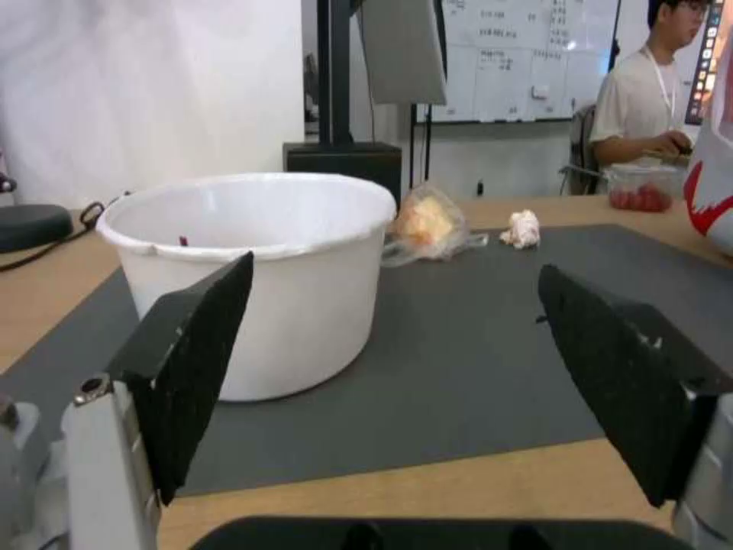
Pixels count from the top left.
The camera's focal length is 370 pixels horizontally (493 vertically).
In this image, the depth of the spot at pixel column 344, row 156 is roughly 0.623 meters.
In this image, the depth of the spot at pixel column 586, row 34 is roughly 2.990 meters.
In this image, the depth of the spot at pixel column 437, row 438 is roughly 0.239 meters.
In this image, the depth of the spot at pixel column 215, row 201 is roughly 0.392 meters.
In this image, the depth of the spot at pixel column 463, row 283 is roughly 0.432 meters.
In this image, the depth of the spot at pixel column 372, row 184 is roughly 0.363 meters.
